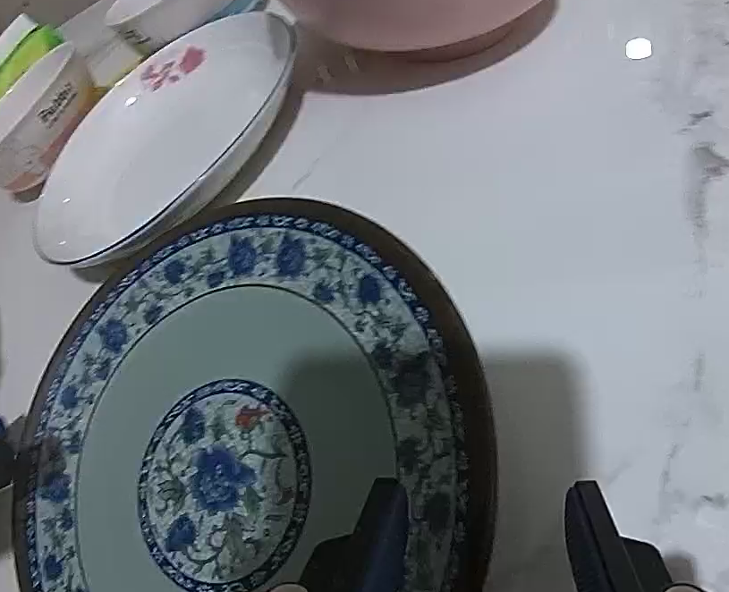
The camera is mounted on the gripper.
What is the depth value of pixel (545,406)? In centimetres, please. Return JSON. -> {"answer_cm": 14}
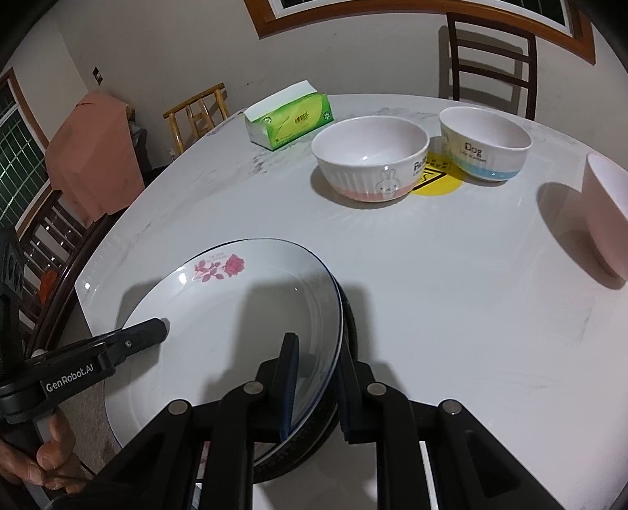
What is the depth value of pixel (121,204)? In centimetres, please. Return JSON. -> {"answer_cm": 163}
